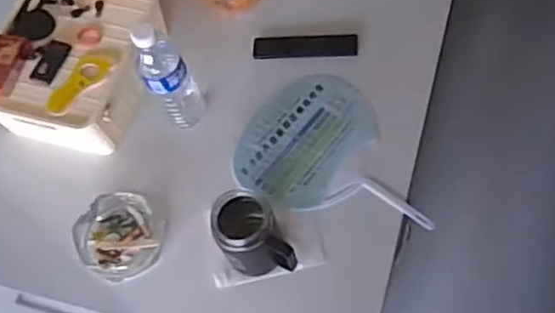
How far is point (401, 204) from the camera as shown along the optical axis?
855 millimetres

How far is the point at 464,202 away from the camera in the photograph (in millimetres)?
1347

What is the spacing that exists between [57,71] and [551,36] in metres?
1.01

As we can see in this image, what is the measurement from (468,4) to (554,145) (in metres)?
0.38

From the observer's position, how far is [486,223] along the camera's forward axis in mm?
1325

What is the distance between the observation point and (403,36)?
962mm

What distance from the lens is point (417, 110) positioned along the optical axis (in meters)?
0.91

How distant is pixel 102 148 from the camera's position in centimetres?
92.4

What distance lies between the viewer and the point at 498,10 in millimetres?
1387

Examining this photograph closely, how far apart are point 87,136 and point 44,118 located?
69 mm

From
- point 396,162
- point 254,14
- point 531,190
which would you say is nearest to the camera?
point 396,162

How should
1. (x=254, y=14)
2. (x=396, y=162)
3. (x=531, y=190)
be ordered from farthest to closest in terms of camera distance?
(x=531, y=190) > (x=254, y=14) > (x=396, y=162)

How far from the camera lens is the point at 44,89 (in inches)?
35.68

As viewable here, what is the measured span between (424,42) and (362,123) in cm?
16.4

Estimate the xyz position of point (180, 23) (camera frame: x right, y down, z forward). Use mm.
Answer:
(-157, -218, 1054)

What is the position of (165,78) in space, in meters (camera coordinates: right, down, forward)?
(-0.146, -0.103, 0.849)

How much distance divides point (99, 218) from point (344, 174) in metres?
0.34

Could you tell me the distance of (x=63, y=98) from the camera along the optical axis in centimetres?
89.3

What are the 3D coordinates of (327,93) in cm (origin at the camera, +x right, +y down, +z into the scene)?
(7.6, -9.6, 95.4)

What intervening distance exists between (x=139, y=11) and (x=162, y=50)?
0.401ft

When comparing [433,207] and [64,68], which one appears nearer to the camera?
[64,68]

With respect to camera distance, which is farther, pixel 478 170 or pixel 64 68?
pixel 478 170

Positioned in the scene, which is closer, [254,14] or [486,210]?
[254,14]
